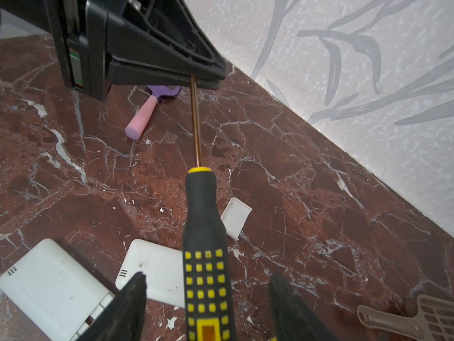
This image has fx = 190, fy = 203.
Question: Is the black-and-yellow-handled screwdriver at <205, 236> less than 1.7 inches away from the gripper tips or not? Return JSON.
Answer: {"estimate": true}

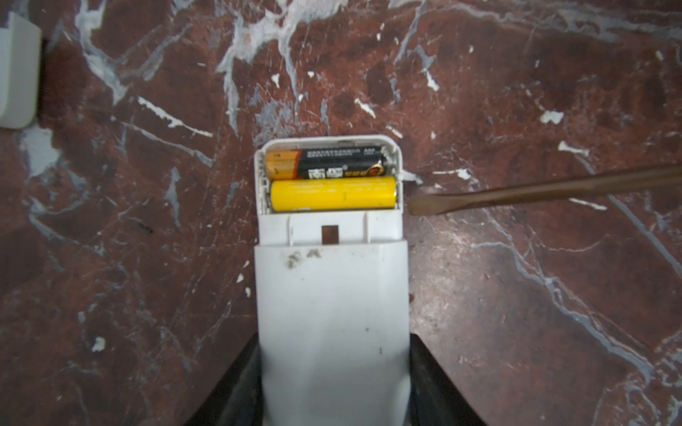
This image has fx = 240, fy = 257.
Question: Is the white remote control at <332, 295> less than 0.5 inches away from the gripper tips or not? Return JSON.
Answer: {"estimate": false}

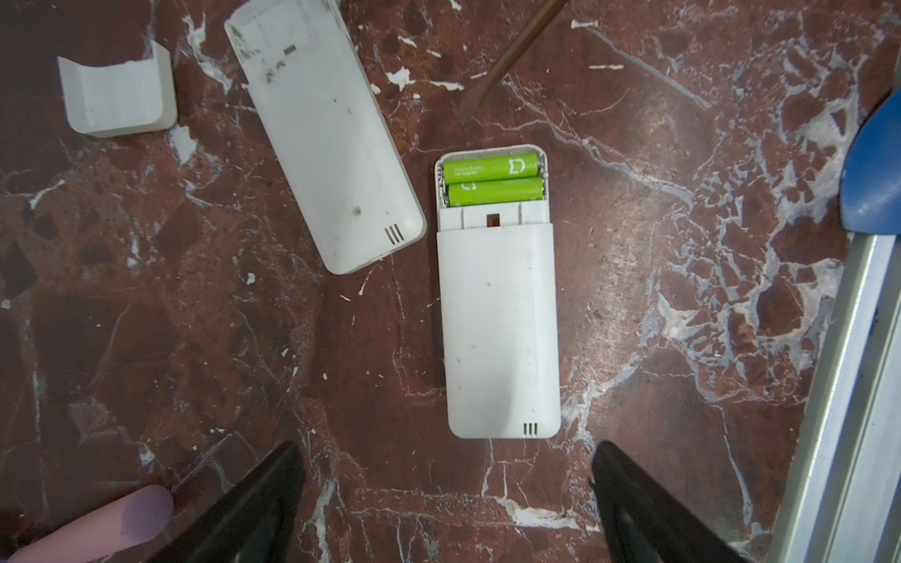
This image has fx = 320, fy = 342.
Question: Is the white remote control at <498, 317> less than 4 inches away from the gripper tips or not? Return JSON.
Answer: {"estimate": true}

